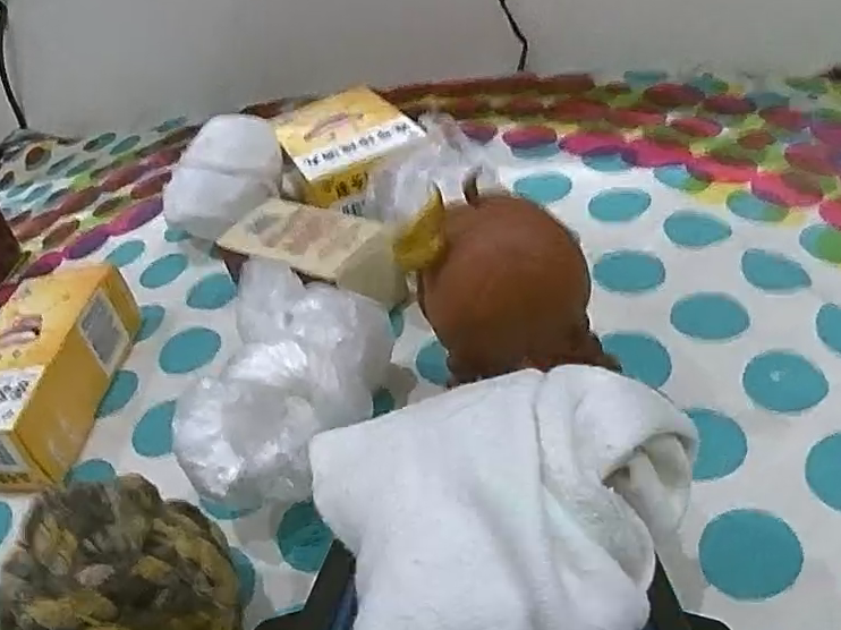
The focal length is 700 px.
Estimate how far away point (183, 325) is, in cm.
24.5
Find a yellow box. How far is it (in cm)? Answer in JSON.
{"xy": [39, 376], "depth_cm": 18.7}
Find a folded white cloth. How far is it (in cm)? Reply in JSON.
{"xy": [493, 552], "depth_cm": 9.4}
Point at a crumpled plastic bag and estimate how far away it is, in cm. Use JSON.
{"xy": [278, 392], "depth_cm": 16.3}
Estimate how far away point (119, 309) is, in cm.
23.4
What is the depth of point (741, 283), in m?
0.216
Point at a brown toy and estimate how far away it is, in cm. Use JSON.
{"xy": [511, 281], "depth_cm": 15.3}
